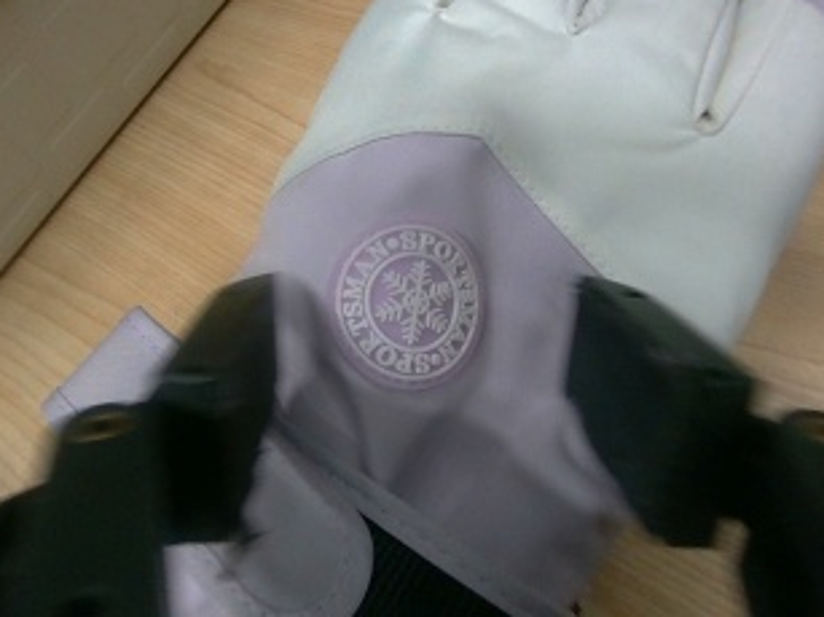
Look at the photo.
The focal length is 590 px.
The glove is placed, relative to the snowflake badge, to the right in this shot.
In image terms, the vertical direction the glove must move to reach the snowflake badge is down.
